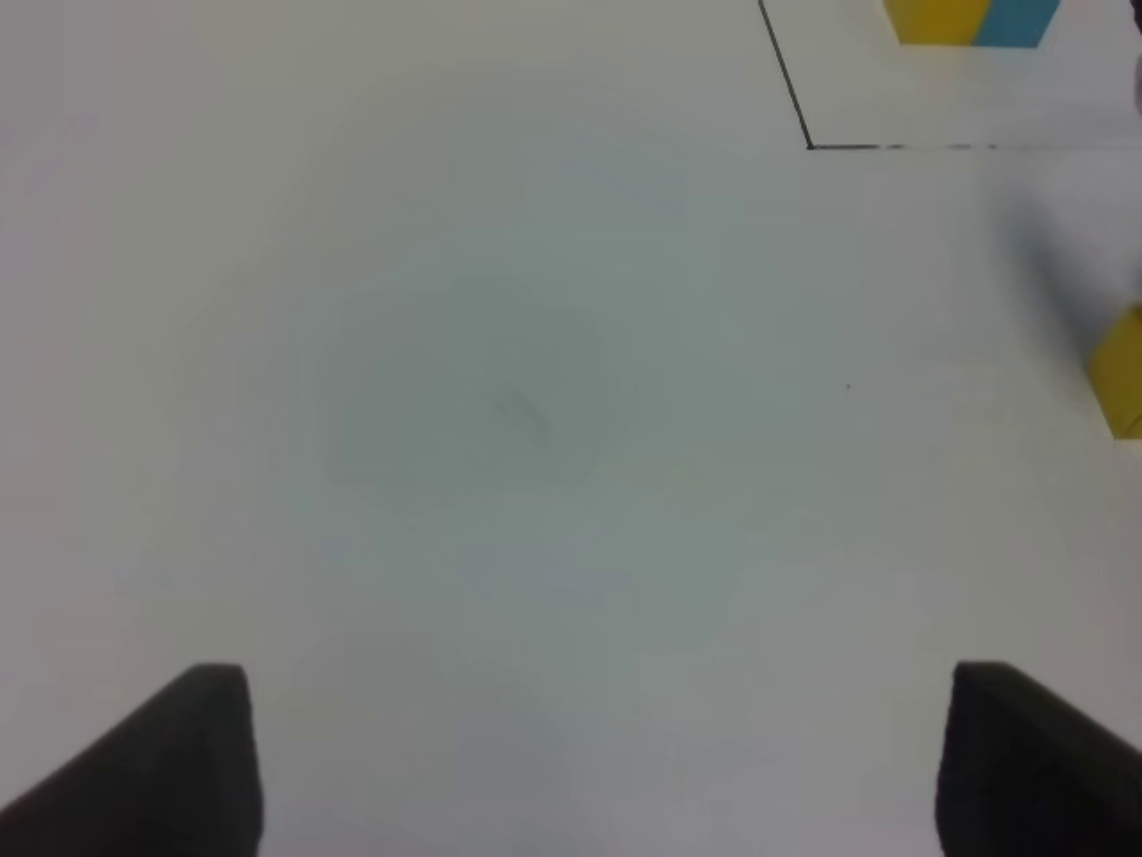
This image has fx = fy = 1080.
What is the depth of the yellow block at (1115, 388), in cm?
43.6
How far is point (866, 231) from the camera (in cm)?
49.2
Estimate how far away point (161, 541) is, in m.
0.380
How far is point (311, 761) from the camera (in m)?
0.340
